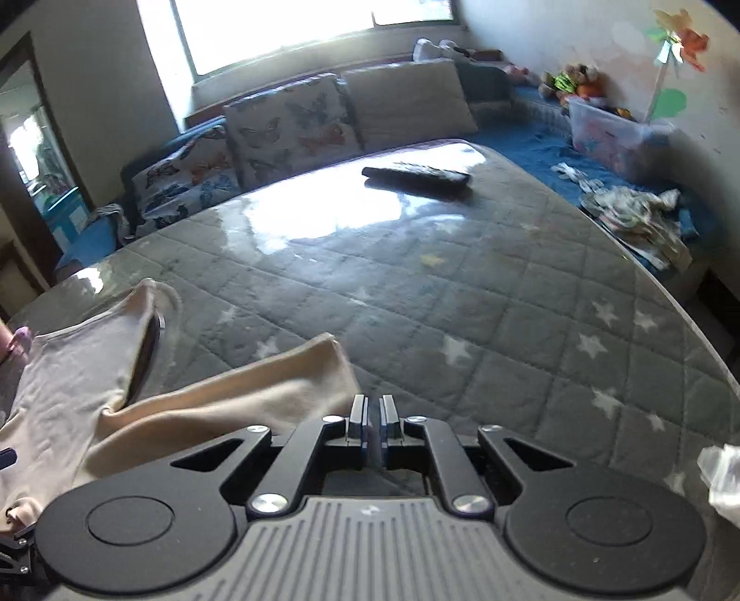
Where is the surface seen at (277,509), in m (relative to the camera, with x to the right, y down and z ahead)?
(-0.016, 0.034, 0.054)

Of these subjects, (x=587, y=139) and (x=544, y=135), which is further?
(x=544, y=135)

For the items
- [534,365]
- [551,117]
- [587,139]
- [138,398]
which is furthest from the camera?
[551,117]

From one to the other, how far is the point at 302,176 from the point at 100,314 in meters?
0.374

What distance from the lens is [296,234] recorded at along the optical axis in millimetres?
379

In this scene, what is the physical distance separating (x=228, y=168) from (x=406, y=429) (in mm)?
1762

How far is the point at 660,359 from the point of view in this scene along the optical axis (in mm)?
167

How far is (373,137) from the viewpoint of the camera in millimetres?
1538

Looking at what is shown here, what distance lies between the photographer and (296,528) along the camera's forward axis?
1.95 inches

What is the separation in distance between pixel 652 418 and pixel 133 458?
31.2cm

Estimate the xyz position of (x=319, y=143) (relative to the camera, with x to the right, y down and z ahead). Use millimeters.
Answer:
(-234, -852, 1501)

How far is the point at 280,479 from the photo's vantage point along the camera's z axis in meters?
0.064

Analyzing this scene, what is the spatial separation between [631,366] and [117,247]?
1.923 meters

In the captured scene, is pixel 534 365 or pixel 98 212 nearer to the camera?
pixel 534 365

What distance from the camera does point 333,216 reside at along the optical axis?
389 millimetres

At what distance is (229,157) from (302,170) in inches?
15.65

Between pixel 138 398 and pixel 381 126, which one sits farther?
pixel 381 126

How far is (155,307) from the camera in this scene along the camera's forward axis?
0.338 m

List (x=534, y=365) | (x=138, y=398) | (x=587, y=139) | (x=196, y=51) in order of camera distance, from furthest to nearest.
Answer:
(x=196, y=51) > (x=587, y=139) > (x=138, y=398) > (x=534, y=365)

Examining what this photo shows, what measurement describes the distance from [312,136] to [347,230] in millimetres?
1399

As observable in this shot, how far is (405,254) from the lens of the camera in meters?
0.306

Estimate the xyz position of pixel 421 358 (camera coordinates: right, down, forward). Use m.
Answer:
(0.034, 0.024, 0.219)

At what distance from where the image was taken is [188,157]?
1439 mm
